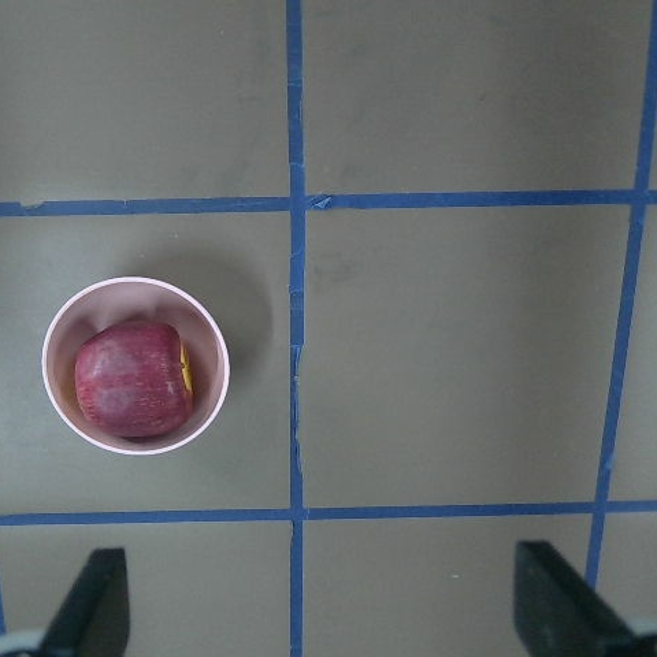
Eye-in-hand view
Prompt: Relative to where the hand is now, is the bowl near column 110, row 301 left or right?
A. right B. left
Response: B

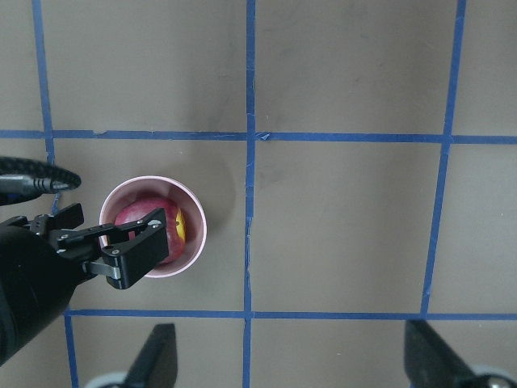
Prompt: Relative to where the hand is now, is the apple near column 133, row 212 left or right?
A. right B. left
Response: B

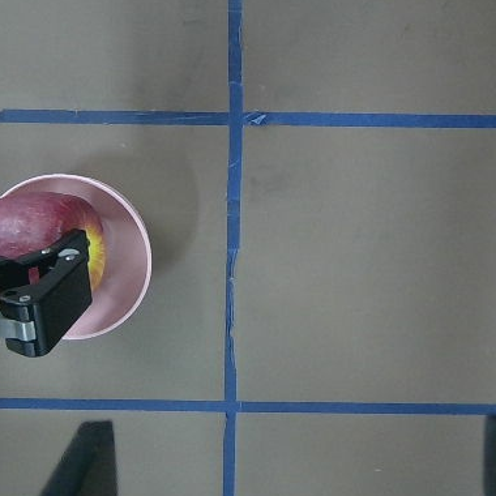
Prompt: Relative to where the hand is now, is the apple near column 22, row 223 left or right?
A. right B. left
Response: B

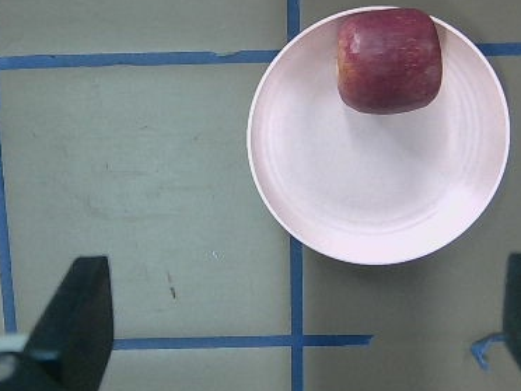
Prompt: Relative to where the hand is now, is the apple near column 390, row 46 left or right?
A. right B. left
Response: A

